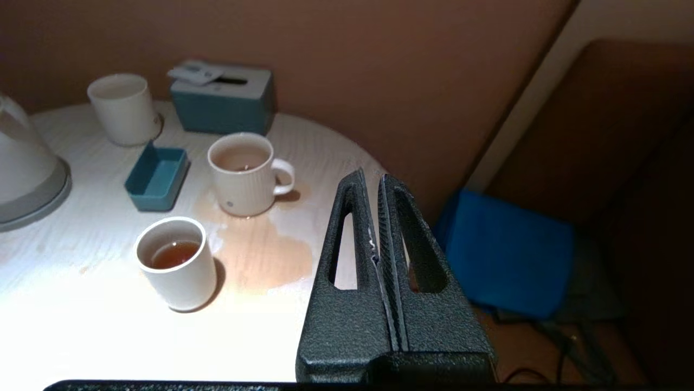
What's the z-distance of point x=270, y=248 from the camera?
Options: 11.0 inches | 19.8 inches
19.8 inches
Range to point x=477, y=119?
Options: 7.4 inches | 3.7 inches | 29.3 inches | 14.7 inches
29.3 inches
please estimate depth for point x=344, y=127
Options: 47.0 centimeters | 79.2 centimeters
79.2 centimeters
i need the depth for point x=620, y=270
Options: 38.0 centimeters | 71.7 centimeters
71.7 centimeters
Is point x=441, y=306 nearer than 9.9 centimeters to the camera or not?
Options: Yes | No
Yes
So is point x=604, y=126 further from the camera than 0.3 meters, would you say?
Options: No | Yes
Yes
